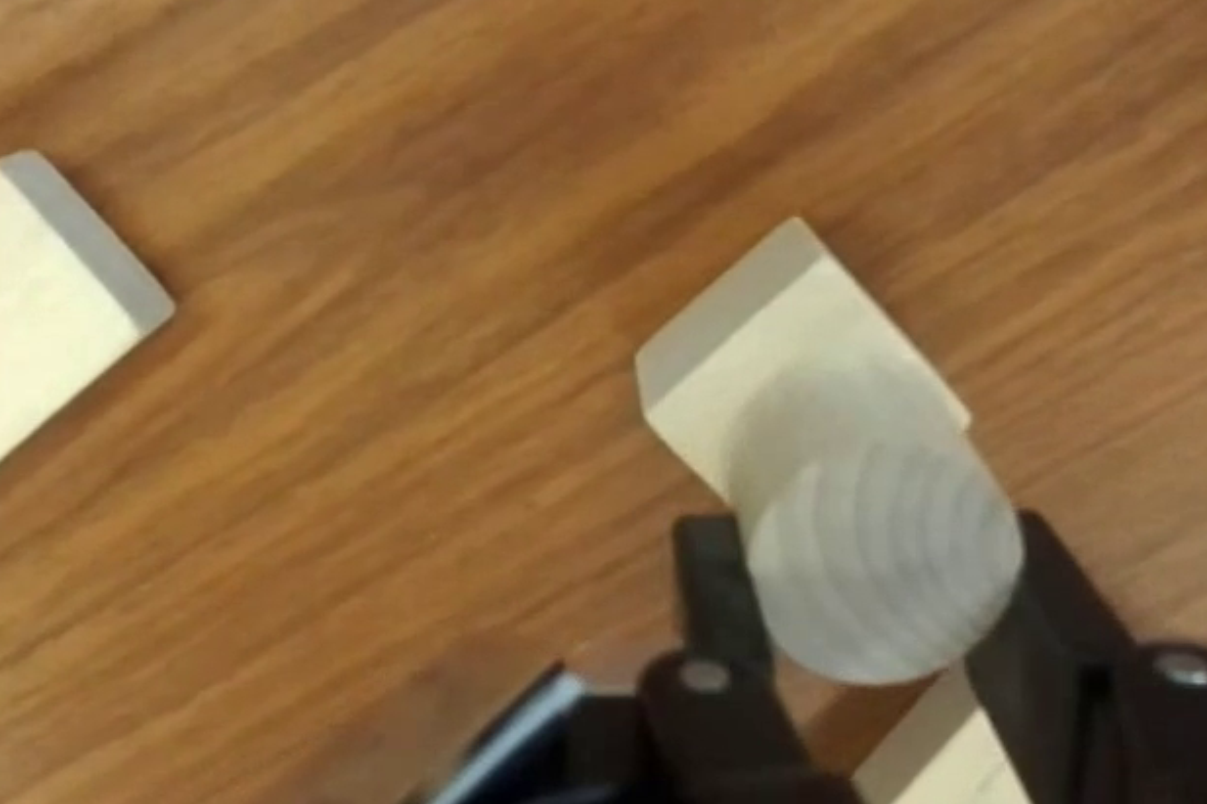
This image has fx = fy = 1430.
If the arm is centered on the block at (4,308) and needs to be centered on the cylinder at (865,493), does it move right or left in the camera view?
Options: right | left
right
To place a cup beside the block at (4,308) on the side away from the cylinder at (865,493), should it go right or left of the block at (4,308) in the image?
Options: left | right
left
